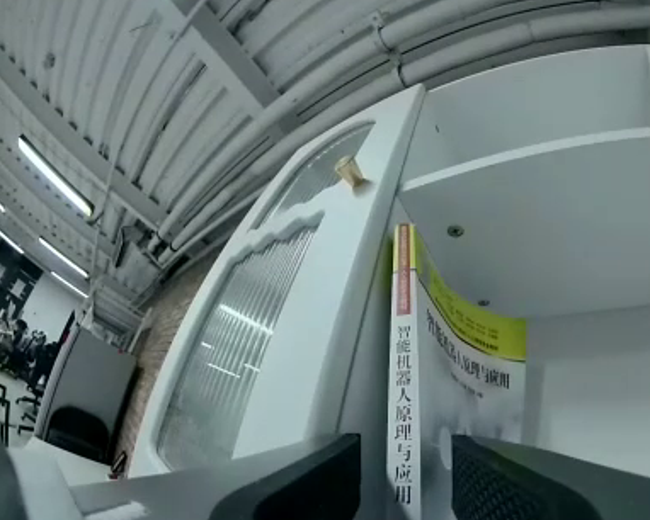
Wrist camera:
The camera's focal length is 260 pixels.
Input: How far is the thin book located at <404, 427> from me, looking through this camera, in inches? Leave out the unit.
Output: 3.8
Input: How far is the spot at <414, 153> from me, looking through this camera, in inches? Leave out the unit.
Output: 10.5
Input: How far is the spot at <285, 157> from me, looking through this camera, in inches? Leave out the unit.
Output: 54.8
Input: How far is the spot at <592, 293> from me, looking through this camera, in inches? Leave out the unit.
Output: 7.6
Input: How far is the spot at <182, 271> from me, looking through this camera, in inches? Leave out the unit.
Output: 113.1
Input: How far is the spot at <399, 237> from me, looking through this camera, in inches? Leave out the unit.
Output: 6.8
